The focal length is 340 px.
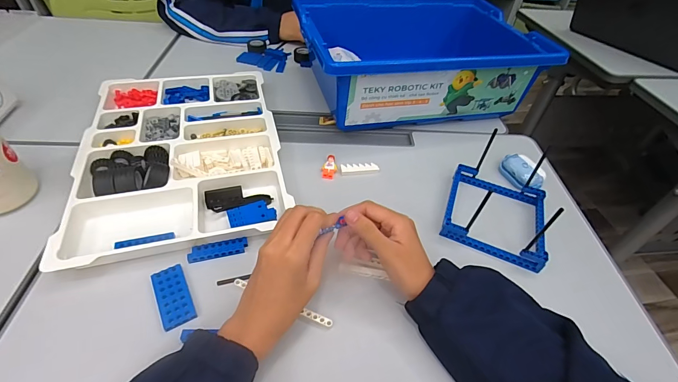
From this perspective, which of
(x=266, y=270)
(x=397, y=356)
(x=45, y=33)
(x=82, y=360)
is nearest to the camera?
(x=266, y=270)

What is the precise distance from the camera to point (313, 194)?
19.42 inches

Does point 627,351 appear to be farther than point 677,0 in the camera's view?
No

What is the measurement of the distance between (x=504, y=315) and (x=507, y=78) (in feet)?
1.354

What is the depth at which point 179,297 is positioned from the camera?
1.218ft

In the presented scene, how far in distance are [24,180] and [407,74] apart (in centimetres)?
53.4

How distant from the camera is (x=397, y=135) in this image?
600mm

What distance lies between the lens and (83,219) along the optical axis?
16.56 inches

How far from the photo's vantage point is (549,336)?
0.326 metres

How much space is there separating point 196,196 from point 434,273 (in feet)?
0.996

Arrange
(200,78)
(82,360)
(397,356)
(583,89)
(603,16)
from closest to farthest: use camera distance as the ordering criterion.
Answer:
(397,356) < (82,360) < (200,78) < (603,16) < (583,89)

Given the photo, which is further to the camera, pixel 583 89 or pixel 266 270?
pixel 583 89

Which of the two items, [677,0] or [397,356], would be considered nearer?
[397,356]

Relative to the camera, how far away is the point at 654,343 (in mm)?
389

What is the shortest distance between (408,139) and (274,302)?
0.386m

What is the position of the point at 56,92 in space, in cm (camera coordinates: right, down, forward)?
(-50.1, -17.6, 61.3)

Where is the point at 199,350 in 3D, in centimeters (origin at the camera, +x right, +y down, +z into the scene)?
(-11.6, 13.3, 29.2)

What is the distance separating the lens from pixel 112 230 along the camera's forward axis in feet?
1.404

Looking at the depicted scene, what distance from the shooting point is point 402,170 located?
53.6 cm

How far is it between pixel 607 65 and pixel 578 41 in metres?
0.116

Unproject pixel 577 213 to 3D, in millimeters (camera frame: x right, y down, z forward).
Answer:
(354, 34, 502)

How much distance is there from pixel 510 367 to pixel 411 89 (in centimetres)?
40.0

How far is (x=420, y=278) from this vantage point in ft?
1.132
